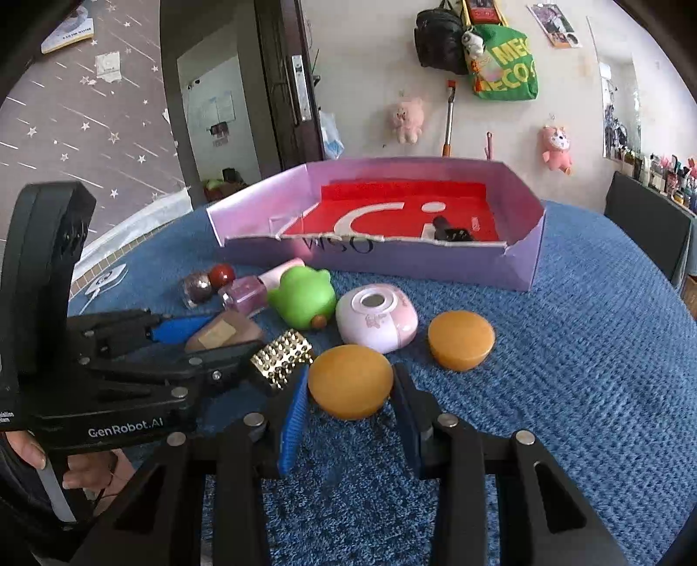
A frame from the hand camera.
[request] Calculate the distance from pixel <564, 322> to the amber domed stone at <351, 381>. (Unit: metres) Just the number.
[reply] 0.155
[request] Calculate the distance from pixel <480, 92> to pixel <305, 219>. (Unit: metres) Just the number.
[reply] 1.078
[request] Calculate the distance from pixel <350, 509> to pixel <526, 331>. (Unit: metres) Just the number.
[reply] 0.144
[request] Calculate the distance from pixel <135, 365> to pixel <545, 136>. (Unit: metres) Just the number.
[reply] 1.480
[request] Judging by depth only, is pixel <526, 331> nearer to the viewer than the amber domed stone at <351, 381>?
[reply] no
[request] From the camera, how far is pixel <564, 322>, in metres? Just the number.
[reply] 0.143
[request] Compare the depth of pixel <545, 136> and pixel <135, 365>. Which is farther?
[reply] pixel <545, 136>
